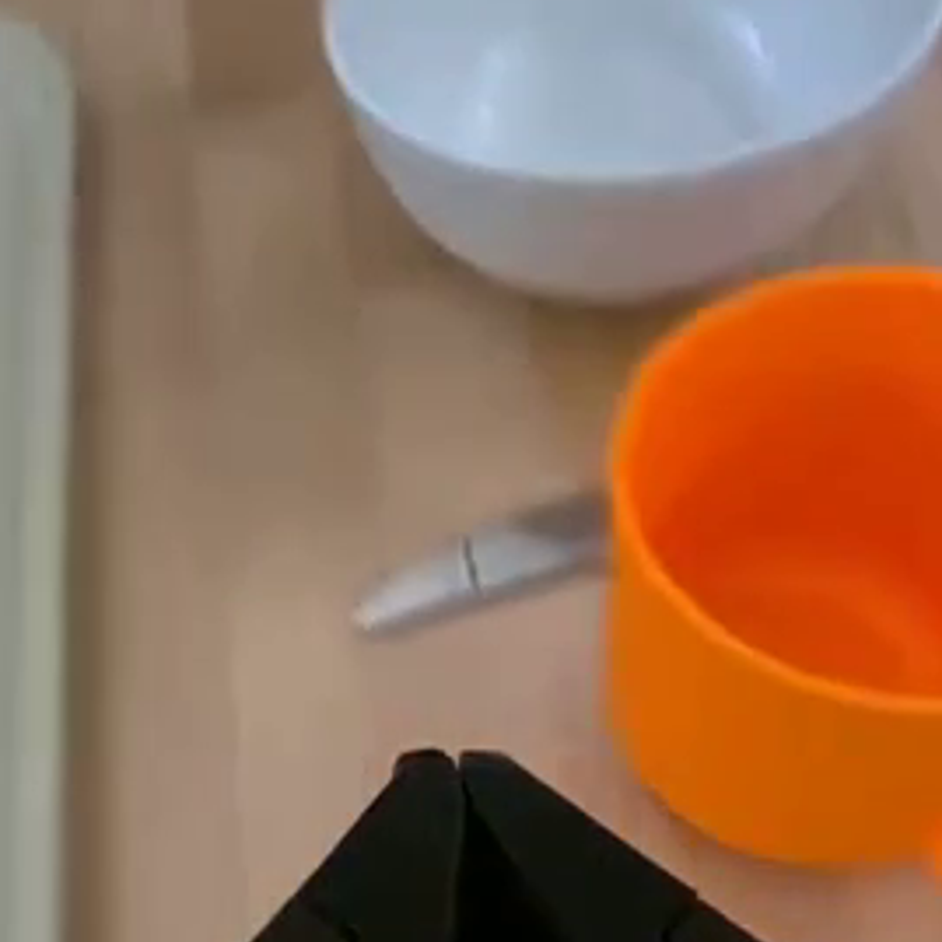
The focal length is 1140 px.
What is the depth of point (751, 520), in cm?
24.4
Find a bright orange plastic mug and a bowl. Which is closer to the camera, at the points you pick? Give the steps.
Bright orange plastic mug: pixel (908, 481), depth ≈ 22.7 cm
Bowl: pixel (621, 124), depth ≈ 33.1 cm
Depths: 22.7 < 33.1
Closer to the camera: bright orange plastic mug
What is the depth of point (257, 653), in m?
0.28
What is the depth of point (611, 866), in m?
0.08
